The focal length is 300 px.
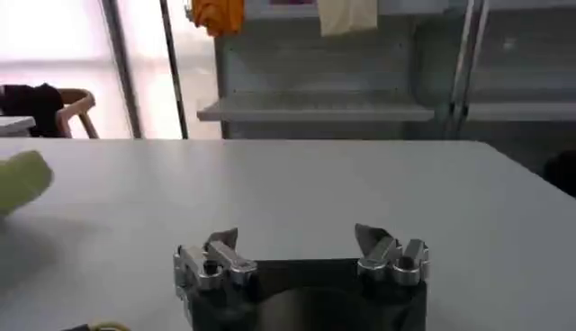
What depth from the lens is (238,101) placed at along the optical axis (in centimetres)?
132.5

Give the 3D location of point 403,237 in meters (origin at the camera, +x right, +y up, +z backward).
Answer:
(0.118, -0.069, -0.312)

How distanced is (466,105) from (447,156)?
0.58 meters

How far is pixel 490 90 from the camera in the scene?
1360 millimetres

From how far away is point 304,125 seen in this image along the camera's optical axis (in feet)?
4.94

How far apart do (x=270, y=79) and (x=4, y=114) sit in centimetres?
142.7

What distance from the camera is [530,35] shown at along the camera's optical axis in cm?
127.6

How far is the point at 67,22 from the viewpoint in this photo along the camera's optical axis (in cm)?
174.2

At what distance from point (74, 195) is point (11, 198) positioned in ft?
0.39

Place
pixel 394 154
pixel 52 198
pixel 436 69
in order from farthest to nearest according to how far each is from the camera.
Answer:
pixel 436 69 → pixel 394 154 → pixel 52 198

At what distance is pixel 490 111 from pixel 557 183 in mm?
539

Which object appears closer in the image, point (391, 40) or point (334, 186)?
point (334, 186)

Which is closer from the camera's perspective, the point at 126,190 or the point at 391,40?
the point at 126,190

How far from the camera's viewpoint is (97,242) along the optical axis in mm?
317

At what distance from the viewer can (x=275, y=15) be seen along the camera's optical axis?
1.04 m

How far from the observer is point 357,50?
1369 millimetres

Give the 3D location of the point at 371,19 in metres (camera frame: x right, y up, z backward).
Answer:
(0.267, 0.508, -0.991)

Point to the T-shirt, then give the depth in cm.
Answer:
(20, 179), 30.5 cm
